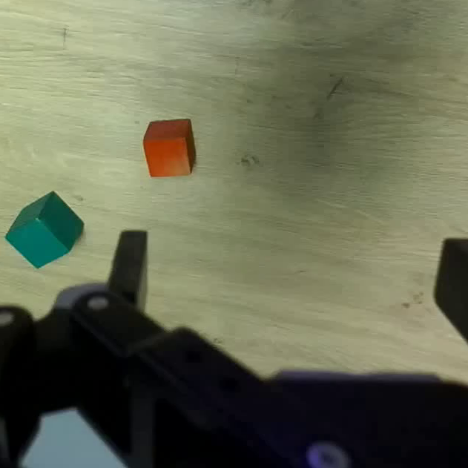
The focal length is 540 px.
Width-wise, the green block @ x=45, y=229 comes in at 70 millimeters.
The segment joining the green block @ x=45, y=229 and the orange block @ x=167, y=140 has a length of 166 millimeters.
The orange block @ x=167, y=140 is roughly 46 millimeters across.
